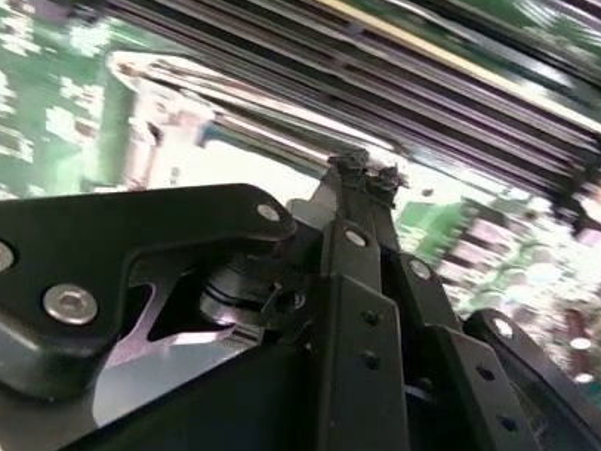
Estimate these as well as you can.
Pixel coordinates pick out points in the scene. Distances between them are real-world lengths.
From the spot at pixel (546, 87) to the spot at pixel (582, 43) it is 15 mm.
The camera is separated from the spot at pixel (573, 14) by 126 mm.
For the spot at pixel (495, 111) versus the spot at pixel (30, 333), closer to the camera is the spot at pixel (30, 333).
Seen from the camera, the spot at pixel (582, 43) lies at a depth of 139 mm.
As the crow flies, the spot at pixel (495, 111) to the spot at pixel (573, 14) is 33 mm.
The spot at pixel (546, 87) appears at a camera distance of 137 mm.
The spot at pixel (458, 8) is at a depth of 137 mm.
